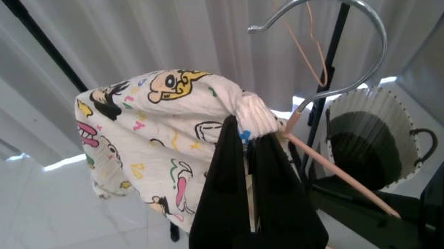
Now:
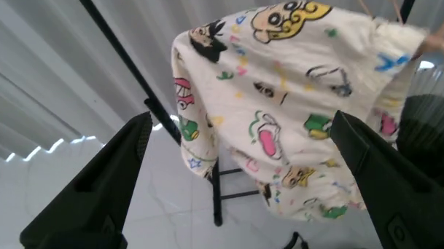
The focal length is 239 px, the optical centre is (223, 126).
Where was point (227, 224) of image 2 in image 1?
[183, 240]
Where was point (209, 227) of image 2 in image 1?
[166, 242]
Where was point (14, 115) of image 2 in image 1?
out of view
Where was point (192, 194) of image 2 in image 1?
[147, 210]
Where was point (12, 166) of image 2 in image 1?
out of view
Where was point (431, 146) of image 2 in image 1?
[363, 156]
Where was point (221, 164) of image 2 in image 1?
hidden
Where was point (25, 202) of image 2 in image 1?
out of view
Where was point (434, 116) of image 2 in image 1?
[365, 130]
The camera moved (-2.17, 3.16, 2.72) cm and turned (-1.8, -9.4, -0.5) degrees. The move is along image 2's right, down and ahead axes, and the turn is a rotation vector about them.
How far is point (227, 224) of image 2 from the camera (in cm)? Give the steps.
In image 1: (183, 240)
Lens distortion: small
Without the rotation = (183, 240) rotated by (1.8, 9.4, 0.5) degrees = (222, 229)
Shift in x = 222 − 227 = -5 px, too small to triangulate
Depth ≈ 117.1 cm
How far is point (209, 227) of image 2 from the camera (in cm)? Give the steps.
In image 1: (166, 242)
Lens distortion: small
Without the rotation = (166, 242) rotated by (1.8, 9.4, 0.5) degrees = (206, 230)
Shift in x = 206 − 209 = -3 px, too small to triangulate
Depth ≈ 118.0 cm
